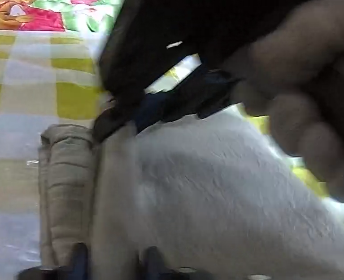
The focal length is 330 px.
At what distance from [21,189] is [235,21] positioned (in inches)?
6.81

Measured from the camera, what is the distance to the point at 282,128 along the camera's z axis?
129mm

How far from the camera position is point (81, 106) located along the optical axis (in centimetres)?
31.2

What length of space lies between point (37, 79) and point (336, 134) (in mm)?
300

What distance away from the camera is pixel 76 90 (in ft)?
1.088

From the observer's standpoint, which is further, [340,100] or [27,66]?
[27,66]

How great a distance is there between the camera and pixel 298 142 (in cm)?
12.6

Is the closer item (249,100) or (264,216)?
(249,100)

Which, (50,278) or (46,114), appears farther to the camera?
(46,114)

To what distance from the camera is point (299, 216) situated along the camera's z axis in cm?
22.1

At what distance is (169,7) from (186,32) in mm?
18

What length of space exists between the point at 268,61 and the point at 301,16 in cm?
2.3

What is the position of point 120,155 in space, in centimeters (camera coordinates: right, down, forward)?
(-2.8, 0.8, 18.5)

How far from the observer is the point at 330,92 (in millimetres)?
112

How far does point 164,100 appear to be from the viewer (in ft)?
0.733

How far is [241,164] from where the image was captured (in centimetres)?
25.6

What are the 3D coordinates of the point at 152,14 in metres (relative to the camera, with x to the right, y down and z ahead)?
(-0.007, -0.054, 0.137)
